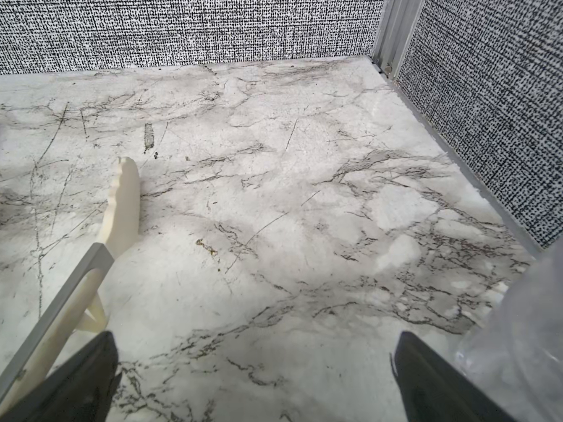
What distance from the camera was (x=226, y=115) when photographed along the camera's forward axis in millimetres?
298

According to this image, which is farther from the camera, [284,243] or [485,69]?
[485,69]

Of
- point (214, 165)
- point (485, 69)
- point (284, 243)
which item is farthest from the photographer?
point (485, 69)

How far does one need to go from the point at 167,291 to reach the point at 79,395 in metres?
0.107

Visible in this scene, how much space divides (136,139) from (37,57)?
251mm

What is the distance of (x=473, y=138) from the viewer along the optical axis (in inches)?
13.25

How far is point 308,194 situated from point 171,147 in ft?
0.454

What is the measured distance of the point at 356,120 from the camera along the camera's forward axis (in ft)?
1.006

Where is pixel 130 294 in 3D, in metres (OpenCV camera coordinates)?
(-0.097, 0.049, 0.177)

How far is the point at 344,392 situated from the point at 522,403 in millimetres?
74

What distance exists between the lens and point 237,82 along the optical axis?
0.342 meters

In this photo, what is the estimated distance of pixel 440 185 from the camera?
0.256 m

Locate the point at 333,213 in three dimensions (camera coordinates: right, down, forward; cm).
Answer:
(3.9, 0.1, 22.8)

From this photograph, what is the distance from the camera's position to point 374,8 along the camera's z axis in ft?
1.323

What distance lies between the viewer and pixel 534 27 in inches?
10.28

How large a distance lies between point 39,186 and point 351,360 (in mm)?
267

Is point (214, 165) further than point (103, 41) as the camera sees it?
No

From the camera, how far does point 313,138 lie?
0.284 metres

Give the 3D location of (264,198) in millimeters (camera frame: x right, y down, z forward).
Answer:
(-16, -11, 233)

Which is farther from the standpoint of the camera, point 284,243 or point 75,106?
point 75,106

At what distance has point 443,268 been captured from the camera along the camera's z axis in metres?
0.207

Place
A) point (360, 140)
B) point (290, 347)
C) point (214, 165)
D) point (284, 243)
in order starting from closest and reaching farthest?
point (290, 347) → point (284, 243) → point (214, 165) → point (360, 140)

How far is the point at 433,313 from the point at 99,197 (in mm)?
253
